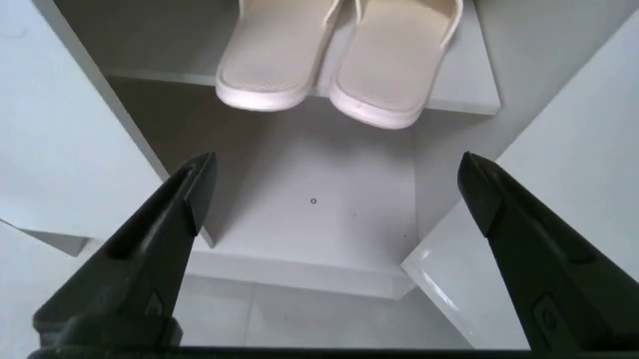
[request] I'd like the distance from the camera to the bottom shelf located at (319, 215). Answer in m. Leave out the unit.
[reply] 0.430
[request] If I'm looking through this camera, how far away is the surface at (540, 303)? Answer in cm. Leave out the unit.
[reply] 8.2
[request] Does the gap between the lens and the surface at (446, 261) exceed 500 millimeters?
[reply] no
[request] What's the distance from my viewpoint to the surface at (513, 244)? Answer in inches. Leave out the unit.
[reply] 3.7
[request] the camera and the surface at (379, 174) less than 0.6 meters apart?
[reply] yes
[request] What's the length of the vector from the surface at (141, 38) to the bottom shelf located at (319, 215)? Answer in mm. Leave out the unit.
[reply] 276
